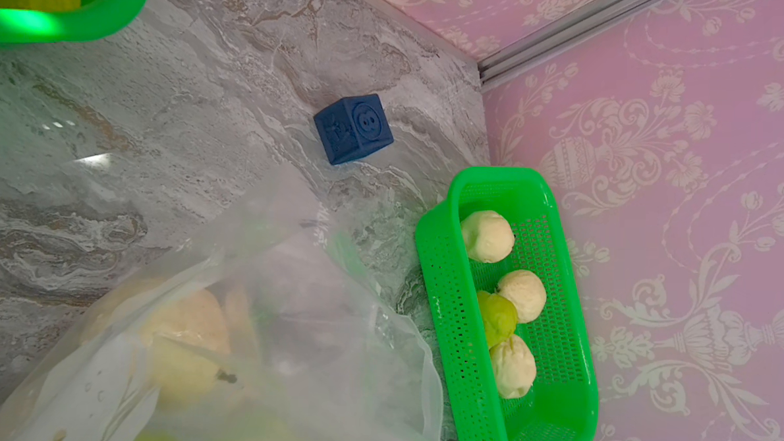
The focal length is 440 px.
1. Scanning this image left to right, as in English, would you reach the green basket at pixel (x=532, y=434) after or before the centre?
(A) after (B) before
A
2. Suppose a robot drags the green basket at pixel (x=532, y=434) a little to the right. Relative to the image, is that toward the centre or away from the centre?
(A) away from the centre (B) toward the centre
A
